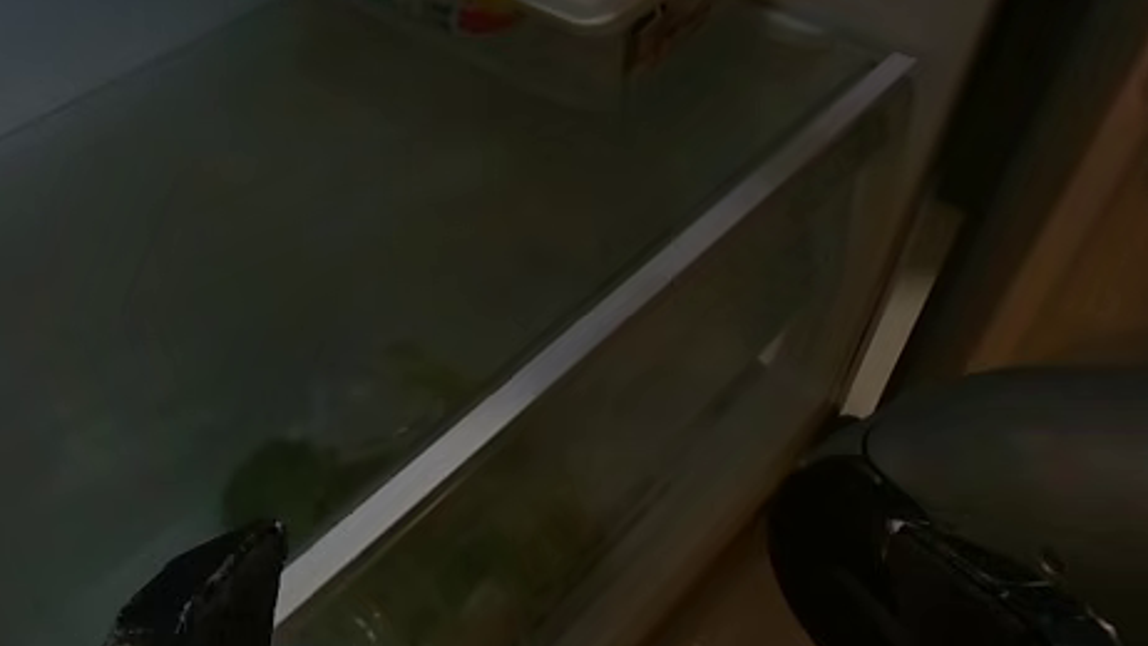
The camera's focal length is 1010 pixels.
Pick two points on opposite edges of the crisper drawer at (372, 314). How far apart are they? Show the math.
Real span ≈ 41.7 cm
Endpoints: (159, 63), (643, 633)
Apparent span = √((643 − 159)² + (633 − 63)²) = 748 px
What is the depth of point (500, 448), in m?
0.39
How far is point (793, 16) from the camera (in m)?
0.52
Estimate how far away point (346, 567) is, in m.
0.33
